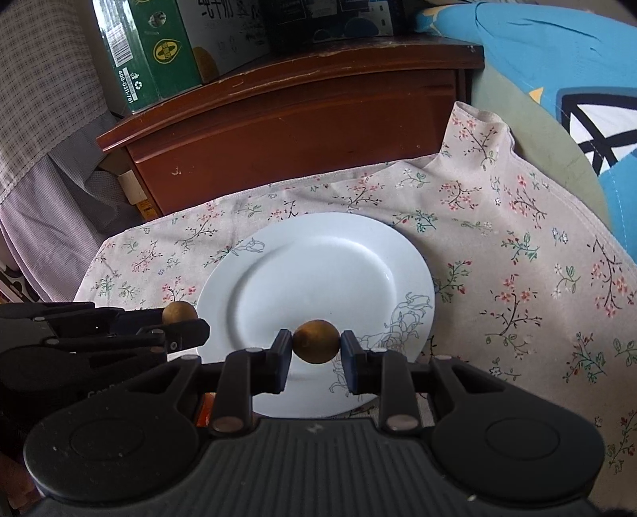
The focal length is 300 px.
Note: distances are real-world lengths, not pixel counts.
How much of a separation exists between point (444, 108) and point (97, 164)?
0.632 m

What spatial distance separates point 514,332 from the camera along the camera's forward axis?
18.7 cm

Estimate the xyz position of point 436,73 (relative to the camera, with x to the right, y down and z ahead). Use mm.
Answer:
(139, -222, 263)

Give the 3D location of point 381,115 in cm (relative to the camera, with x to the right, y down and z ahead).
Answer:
(7.9, -17.8, 31.0)

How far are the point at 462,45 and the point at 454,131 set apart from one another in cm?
10.4

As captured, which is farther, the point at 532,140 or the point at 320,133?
the point at 320,133

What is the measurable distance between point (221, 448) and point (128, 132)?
0.386 metres

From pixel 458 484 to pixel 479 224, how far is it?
0.931 feet

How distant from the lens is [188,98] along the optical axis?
271mm

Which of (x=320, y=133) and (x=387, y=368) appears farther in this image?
(x=320, y=133)

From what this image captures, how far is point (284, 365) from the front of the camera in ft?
0.358

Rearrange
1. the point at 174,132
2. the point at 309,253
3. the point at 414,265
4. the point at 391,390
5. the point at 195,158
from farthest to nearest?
the point at 195,158 → the point at 174,132 → the point at 309,253 → the point at 414,265 → the point at 391,390

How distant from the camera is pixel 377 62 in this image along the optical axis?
249mm

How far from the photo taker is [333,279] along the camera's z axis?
261 millimetres

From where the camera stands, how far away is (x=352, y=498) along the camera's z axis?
1.47 inches

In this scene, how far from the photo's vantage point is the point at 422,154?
0.346 m

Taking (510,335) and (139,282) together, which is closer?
(510,335)

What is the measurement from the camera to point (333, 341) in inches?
5.47

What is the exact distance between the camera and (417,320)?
206mm

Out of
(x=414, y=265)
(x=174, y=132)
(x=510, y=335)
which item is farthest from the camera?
(x=174, y=132)

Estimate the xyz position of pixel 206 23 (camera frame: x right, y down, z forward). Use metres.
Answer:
(-0.128, -0.290, 0.244)

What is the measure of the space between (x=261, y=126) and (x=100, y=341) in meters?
0.292

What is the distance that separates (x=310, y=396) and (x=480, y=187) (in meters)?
0.288
